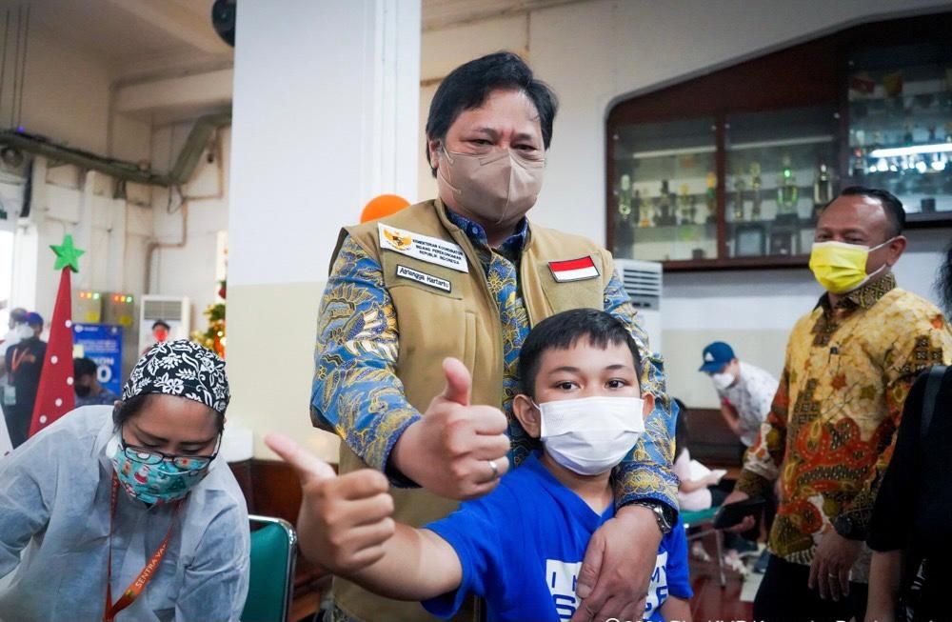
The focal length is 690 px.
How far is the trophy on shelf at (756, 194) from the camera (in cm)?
472.3
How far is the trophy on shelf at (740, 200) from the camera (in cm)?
475.0
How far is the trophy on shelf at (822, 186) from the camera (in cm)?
452.7
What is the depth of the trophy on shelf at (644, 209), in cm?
496.5
